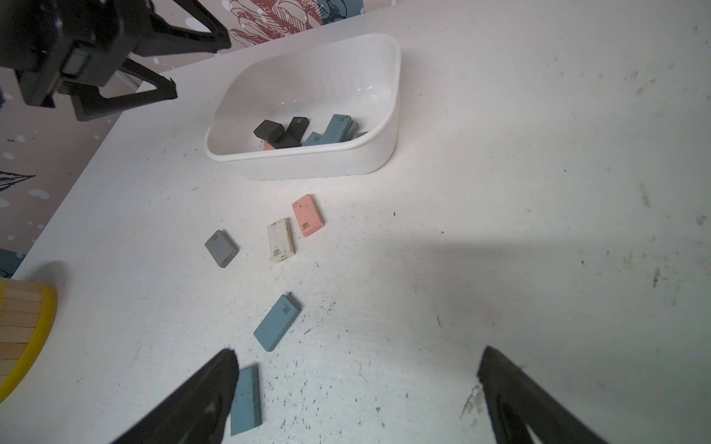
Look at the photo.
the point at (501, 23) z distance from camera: 33.3 centimeters
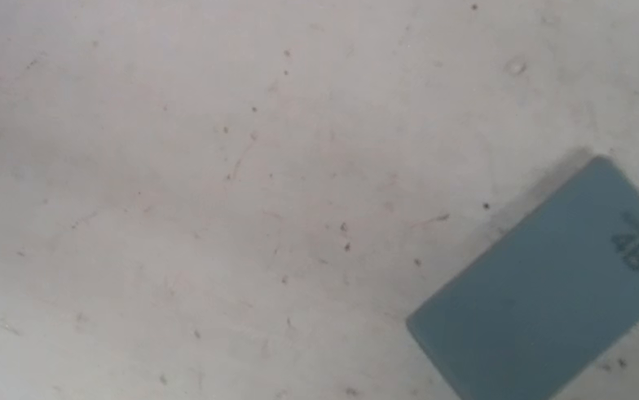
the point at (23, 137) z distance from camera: 12.5 centimeters
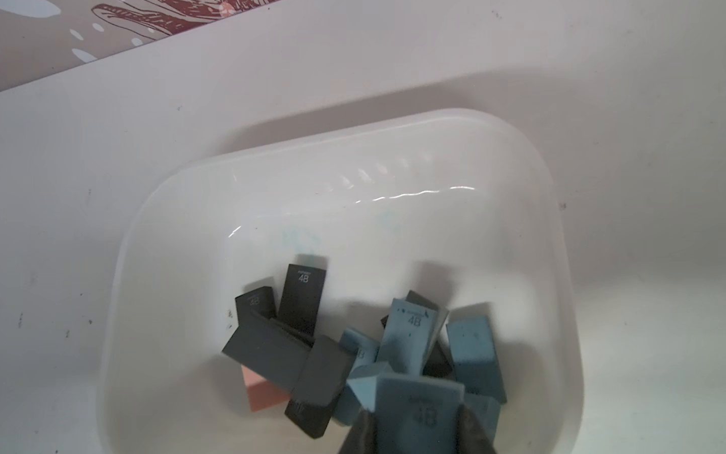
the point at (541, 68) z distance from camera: 21.7 centimeters
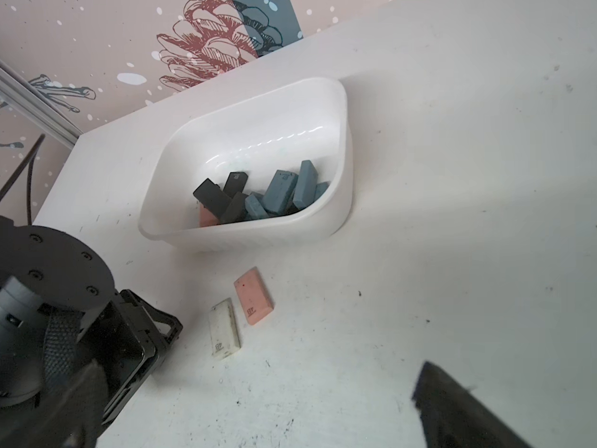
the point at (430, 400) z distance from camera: 9.7 centimeters
